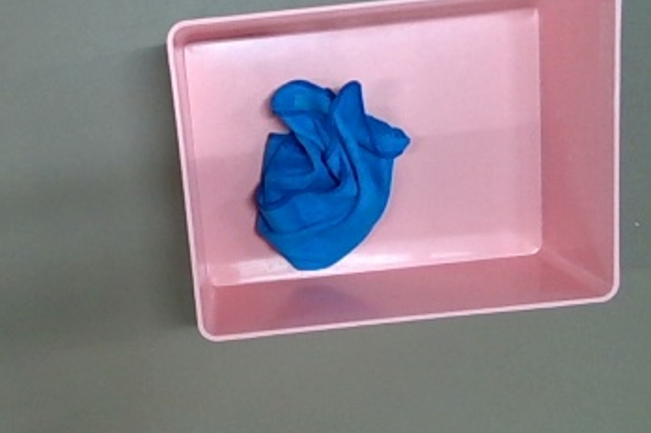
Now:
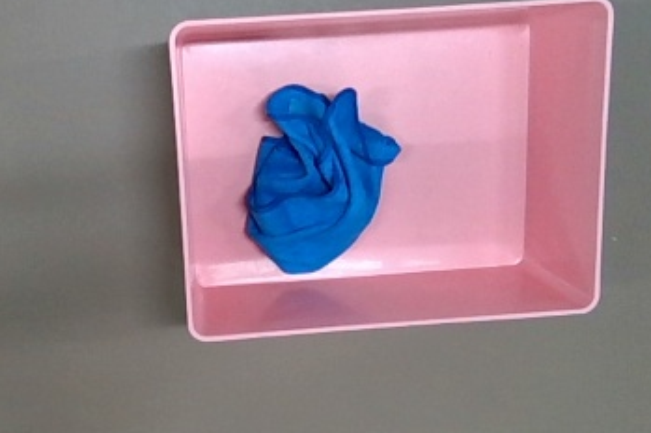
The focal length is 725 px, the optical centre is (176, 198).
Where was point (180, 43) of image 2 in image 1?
[179, 43]
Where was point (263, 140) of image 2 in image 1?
[270, 137]
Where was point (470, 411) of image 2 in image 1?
[493, 404]
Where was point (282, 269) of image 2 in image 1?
[294, 266]
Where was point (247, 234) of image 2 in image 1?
[257, 232]
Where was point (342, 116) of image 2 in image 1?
[347, 110]
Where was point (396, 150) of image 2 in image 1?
[405, 142]
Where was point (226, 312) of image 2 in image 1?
[238, 311]
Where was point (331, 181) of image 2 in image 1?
[339, 176]
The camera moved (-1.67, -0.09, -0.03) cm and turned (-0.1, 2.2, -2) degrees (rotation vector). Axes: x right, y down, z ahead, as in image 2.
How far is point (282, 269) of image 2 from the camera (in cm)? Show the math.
In image 1: (294, 266)
Lens distortion: small
With the camera's turn undone = (294, 266) rotated by (0.1, -2.2, 2) degrees = (263, 268)
Parallax in x = 263 - 282 = -19 px
Pixels from centre = 263 - 176 = 87 px
Depth = (focal length × move right - pixels from centre × move ahead) / parallax = (725 × (-1.67) - 87 × (-0.03)) / (-19) = (-1210.75 - (-2.61)) / (-19) = -1208.14 / (-19) = 63.6 cm
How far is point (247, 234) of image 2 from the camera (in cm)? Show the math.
In image 1: (257, 232)
Lens distortion: small
With the camera's turn undone = (257, 232) rotated by (0.1, -2.2, 2) degrees = (228, 233)
Parallax in x = 228 - 247 = -19 px
Pixels from centre = 228 - 176 = 52 px
Depth = (focal length × move right - pixels from centre × move ahead) / parallax = (725 × (-1.67) - 52 × (-0.03)) / (-19) = (-1210.75 - (-1.56)) / (-19) = -1209.19 / (-19) = 63.6 cm
